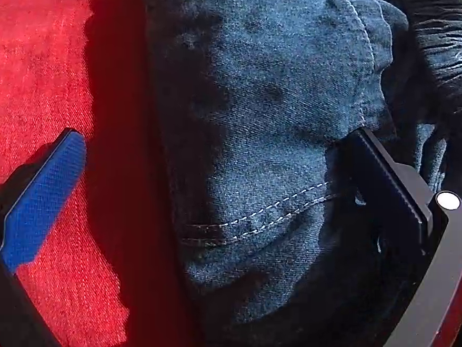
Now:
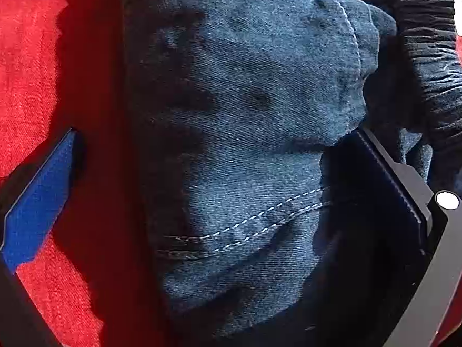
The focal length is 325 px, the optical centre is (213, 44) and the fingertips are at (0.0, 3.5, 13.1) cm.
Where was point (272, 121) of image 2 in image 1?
[284, 115]
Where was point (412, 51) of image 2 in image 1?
[423, 43]
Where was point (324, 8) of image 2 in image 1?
[335, 7]
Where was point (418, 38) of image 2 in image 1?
[428, 30]
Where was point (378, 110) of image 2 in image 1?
[395, 100]
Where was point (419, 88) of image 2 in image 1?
[431, 76]
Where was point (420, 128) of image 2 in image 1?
[436, 117]
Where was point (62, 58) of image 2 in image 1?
[89, 62]
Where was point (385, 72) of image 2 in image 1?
[400, 64]
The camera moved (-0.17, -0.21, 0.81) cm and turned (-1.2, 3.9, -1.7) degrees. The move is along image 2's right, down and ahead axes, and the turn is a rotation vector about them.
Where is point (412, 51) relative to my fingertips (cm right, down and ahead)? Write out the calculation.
Match in image 1: (423, 43)
Lens distortion: too large to triangulate
Depth by eye ≈ 12.6 cm
Right of the camera ≈ 8.9 cm
Down from the camera ≈ 0.3 cm
Offset = (right, down, depth) − fingertips = (8.9, 0.3, 12.6) − (0.0, 3.5, 13.1) = (8.9, -3.2, -0.5) cm
Would the fingertips close on that exact spot? no
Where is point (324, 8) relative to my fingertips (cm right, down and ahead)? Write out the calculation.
Match in image 1: (335, 7)
Lens distortion: too large to triangulate
Depth by eye ≈ 11.4 cm
Right of the camera ≈ 4.1 cm
Down from the camera ≈ -1.3 cm
Offset = (right, down, depth) − fingertips = (4.1, -1.3, 11.4) − (0.0, 3.5, 13.1) = (4.1, -4.8, -1.7) cm
Would the fingertips close on that exact spot? no
